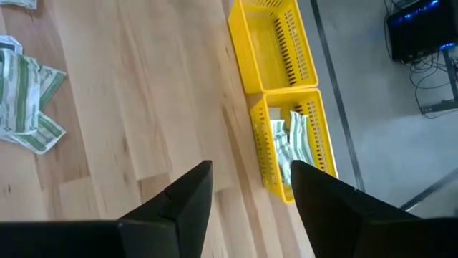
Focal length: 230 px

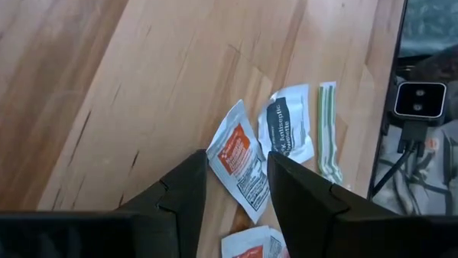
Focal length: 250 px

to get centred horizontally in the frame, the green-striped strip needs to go left.
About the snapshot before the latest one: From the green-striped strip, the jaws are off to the right as seen in the photo.
